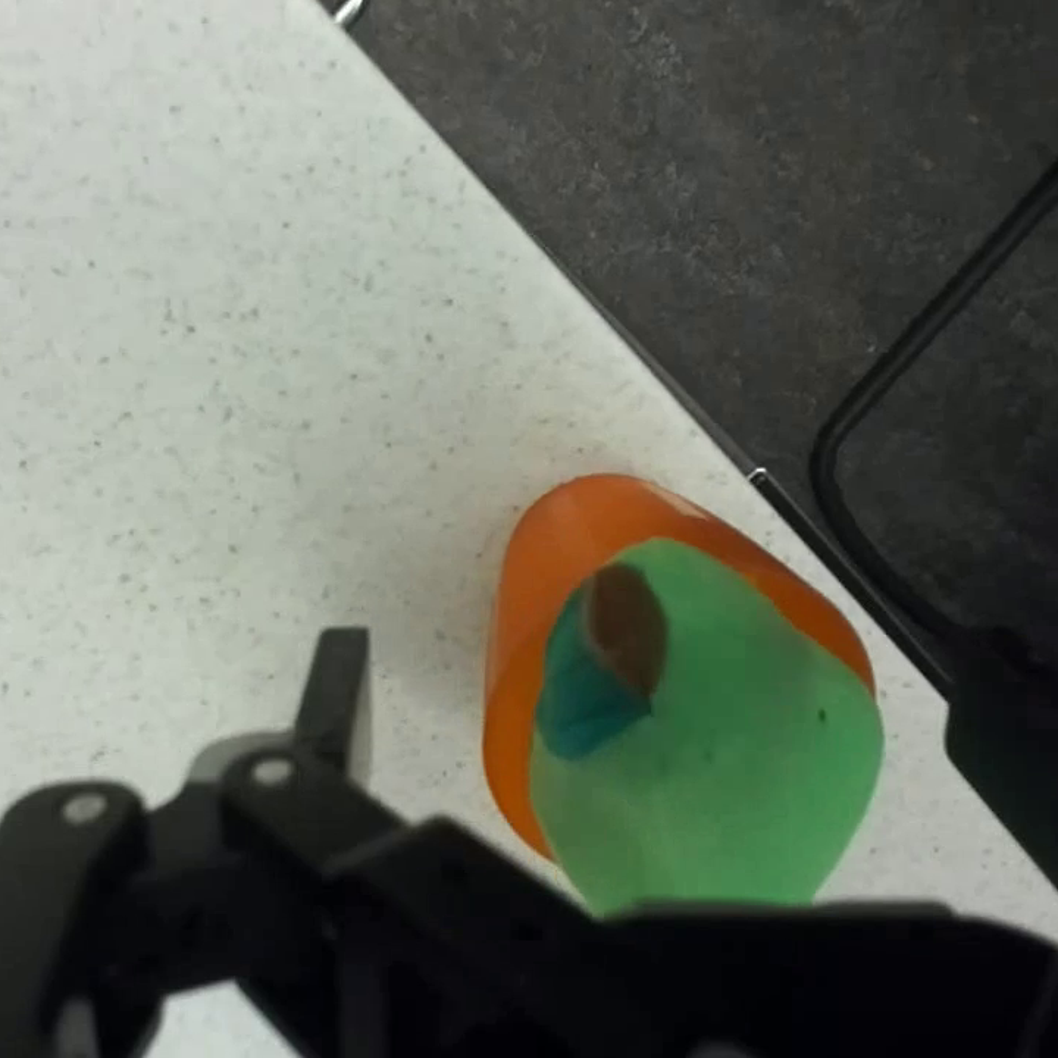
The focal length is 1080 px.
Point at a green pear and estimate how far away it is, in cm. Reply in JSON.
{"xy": [710, 733], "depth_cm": 16.5}
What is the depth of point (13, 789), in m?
0.30
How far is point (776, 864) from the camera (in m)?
0.18
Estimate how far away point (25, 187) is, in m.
0.24
